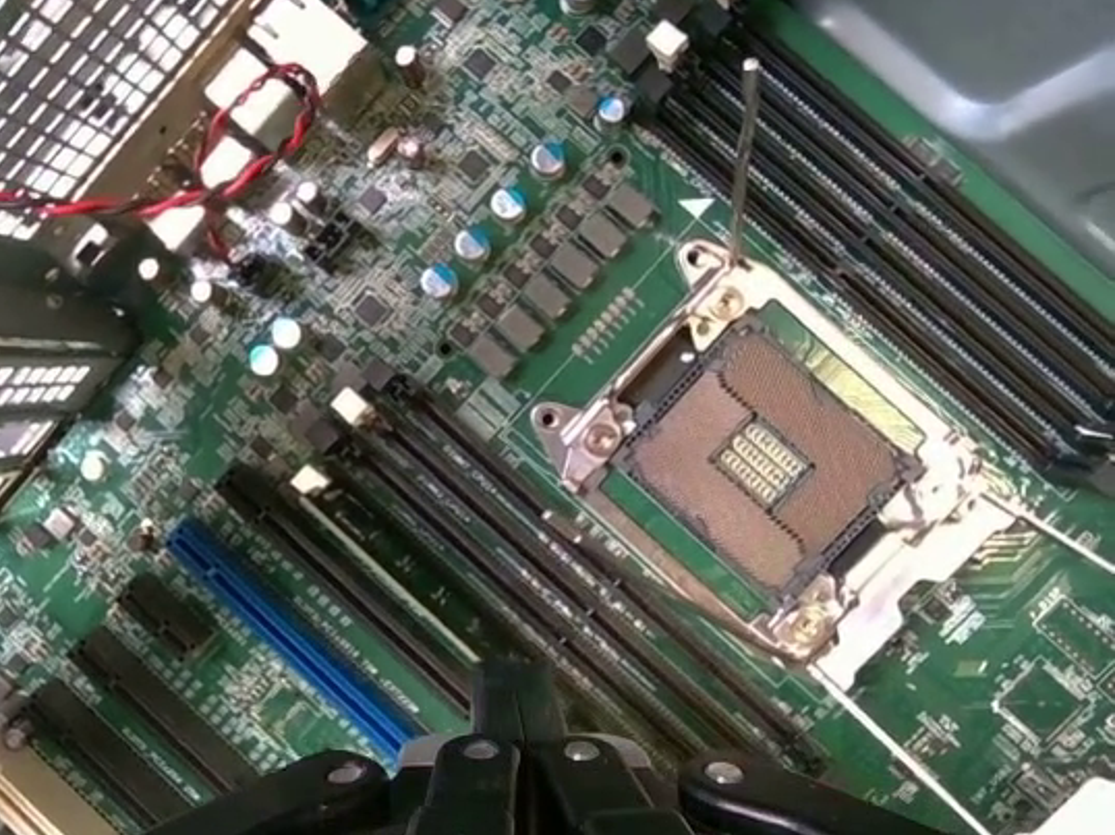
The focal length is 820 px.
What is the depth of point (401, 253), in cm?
21.6
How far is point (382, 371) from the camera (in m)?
0.198
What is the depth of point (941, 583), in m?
0.206
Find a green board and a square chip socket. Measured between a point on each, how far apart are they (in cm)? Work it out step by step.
Green board: pixel (473, 150), depth: about 21.3 cm
Square chip socket: pixel (763, 469), depth: about 20.8 cm
Offset in the image plane: about 11.1 cm
Depth offset = 21.3 - 20.8 = 0.5 cm
Total distance = sqrt(offset in the image plane^2 + depth offset^2) = sqrt(11.1^2 + 0.5^2) = 11.1 cm
